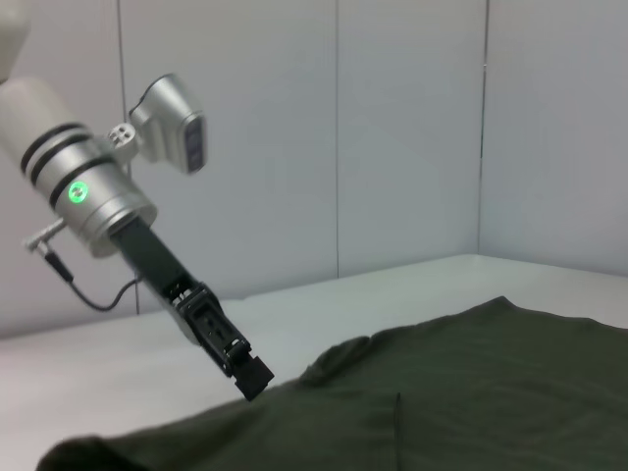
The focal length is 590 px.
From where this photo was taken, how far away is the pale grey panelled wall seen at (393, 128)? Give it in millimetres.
1166
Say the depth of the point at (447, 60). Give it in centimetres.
123.0
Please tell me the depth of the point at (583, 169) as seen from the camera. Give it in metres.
1.140
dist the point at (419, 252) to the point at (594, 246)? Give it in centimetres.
33.2
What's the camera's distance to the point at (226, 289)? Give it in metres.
0.988
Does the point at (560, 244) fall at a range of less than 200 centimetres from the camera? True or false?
True.
